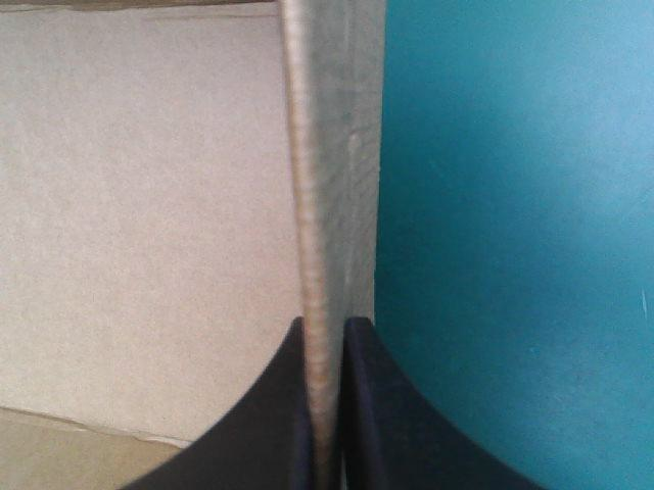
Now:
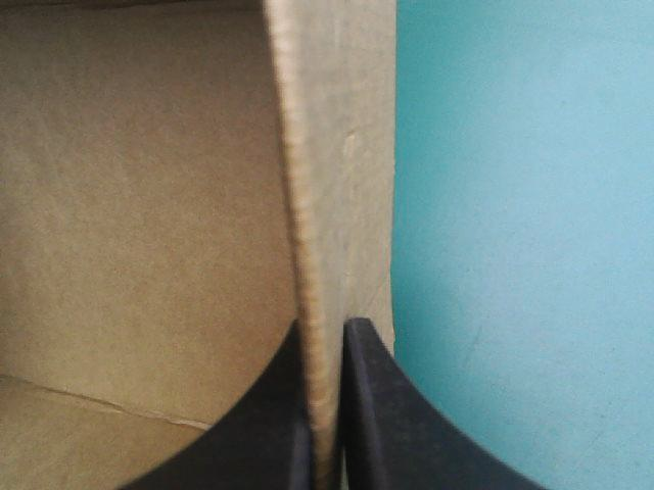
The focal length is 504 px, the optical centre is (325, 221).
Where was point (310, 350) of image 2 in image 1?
moved
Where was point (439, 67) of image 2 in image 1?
out of view
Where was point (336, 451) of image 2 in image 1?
on the gripper
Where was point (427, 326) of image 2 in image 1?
[419, 67]
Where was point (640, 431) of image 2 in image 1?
out of view
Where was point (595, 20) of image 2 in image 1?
out of view
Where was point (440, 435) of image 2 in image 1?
on the gripper
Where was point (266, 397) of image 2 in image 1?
on the gripper
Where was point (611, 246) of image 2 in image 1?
out of view
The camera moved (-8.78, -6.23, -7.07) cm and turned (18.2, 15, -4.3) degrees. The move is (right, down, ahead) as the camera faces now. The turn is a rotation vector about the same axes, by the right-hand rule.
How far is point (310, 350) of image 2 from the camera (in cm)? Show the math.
Same point in image 1: it moved, so can't triangulate
Estimated depth ≈ 8.9 cm
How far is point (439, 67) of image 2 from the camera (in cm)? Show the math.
Same point in image 1: out of view, so can't triangulate
Estimated depth ≈ 39.8 cm
